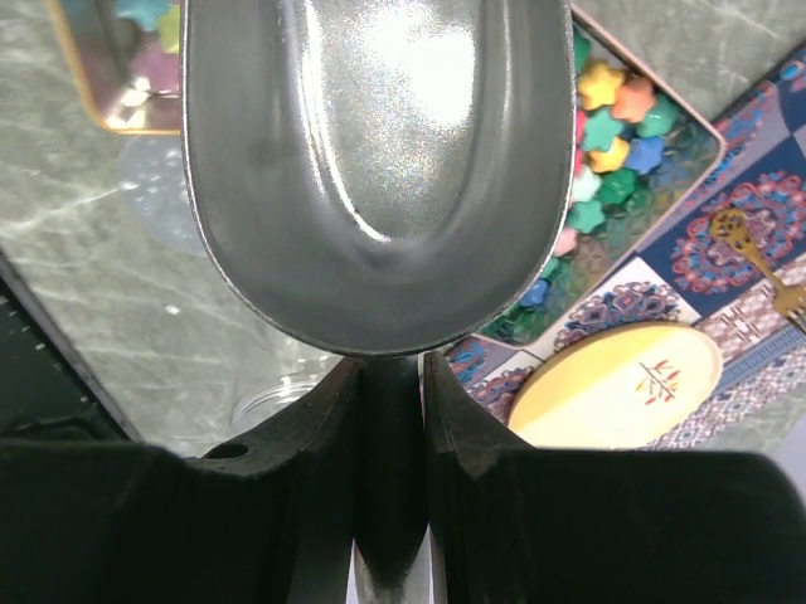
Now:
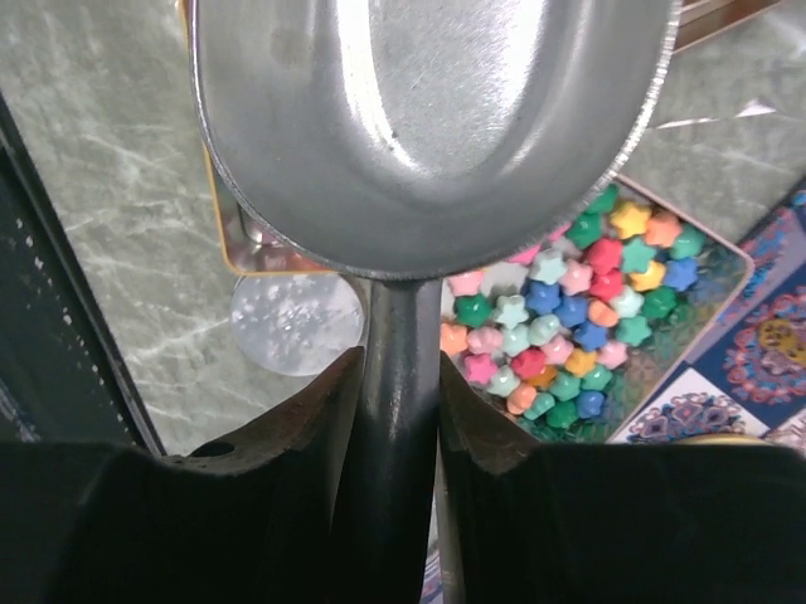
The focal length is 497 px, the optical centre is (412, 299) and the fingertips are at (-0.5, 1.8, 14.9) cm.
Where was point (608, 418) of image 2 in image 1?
[550, 307]
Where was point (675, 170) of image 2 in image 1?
[658, 26]
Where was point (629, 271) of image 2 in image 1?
[590, 148]
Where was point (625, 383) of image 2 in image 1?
[571, 271]
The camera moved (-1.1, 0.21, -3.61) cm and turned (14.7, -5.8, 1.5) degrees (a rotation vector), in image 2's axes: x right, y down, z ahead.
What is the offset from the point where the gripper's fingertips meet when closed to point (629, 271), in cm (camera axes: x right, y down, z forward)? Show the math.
In image 1: (590, 148)
Lens distortion: small
With the camera's turn undone = (590, 148) rotated by (-14.7, 5.8, -1.5) degrees = (637, 271)
Parallax in x = 637 − 629 = 8 px, too small to triangulate
Estimated depth ≈ 31.4 cm
Right of the camera = (x − centre x) × depth ÷ focal length = (629 − 412) × 31.4 ÷ 497 = 13.7 cm
Down from the camera = (y − centre y) × depth ÷ focal length = (271 − 299) × 31.4 ÷ 497 = -1.8 cm
Offset = (right, down, depth) − fingertips = (13.7, -1.8, 31.4) − (-0.5, 1.8, 14.9) = (14.2, -3.6, 16.5) cm
If I closed now, would that point be between the fingertips? no
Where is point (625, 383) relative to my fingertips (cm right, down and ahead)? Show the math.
In image 1: (571, 271)
Lens distortion: small
With the camera's turn undone = (571, 271) rotated by (-14.7, 5.8, -1.5) degrees = (633, 396)
Parallax in y = 396 − 383 = 13 px
Pixels from centre = 396 − 299 = 97 px
Depth = (focal length × move down − pixels from centre × move ahead) ÷ parallax = (497 × 0.21 − 97 × (-3.61)) ÷ 13 = (104.37 − (-350.17)) ÷ 13 = 454.54 ÷ 13 = 35.0 cm
Right of the camera = (x − centre x) × depth ÷ focal length = (625 − 412) × 35.0 ÷ 497 = 15.0 cm
Down from the camera = (y − centre y) × depth ÷ focal length = (383 − 299) × 35.0 ÷ 497 = 5.9 cm
Offset = (right, down, depth) − fingertips = (15.0, 5.9, 35.0) − (-0.5, 1.8, 14.9) = (15.5, 4.1, 20.1) cm
If I closed now, would that point be between the fingertips? no
